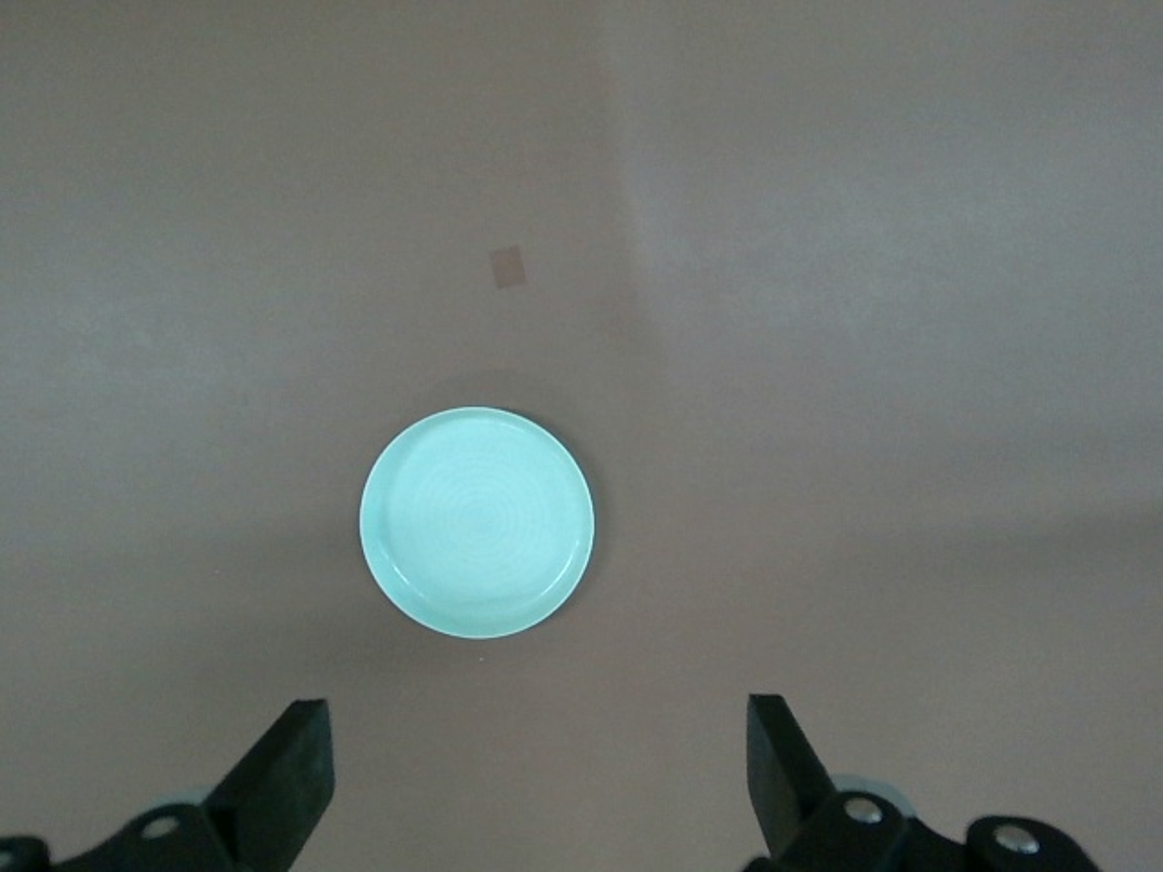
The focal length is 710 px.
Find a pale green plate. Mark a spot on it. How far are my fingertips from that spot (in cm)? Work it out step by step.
Where the fingertips would meet: at (542, 710), depth: about 16.4 cm
Pale green plate: at (478, 507), depth: about 56.8 cm
Forward = object depth - fingertip depth = 56.8 - 16.4 = 40.4 cm
Right of the fingertips: about -7.7 cm
Down from the fingertips: about -1.1 cm
Straight-line distance = sqrt(forward^2 + right^2 + down^2) = sqrt(40.4^2 + (-7.7)^2 + (-1.1)^2) = 41.1 cm
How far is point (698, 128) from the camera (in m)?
0.541
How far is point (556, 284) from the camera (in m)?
0.554
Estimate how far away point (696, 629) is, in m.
0.579
